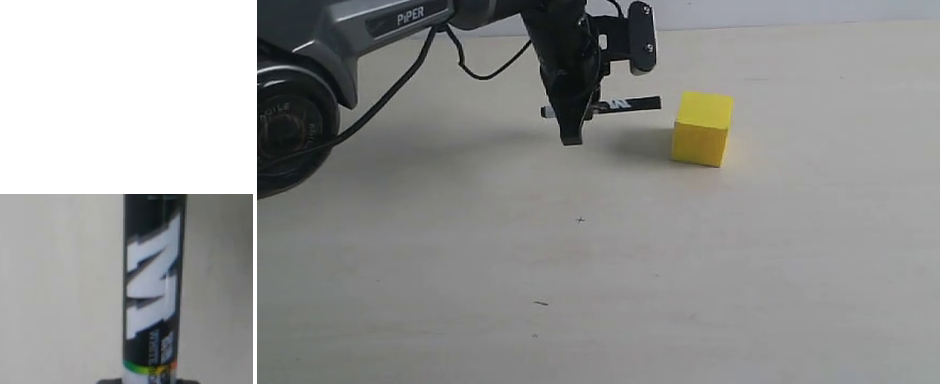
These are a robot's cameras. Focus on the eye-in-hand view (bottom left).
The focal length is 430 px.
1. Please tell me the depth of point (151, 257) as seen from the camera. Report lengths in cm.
Depth: 8.9 cm.
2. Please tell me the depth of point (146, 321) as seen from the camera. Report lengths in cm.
Depth: 9.4 cm.
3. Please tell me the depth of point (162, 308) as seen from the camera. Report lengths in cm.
Depth: 9.3 cm.
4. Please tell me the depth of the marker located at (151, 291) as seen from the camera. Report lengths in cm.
Depth: 9.2 cm.
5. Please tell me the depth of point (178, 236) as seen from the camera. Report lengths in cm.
Depth: 9.1 cm.
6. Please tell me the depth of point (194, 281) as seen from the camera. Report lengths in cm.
Depth: 15.6 cm.
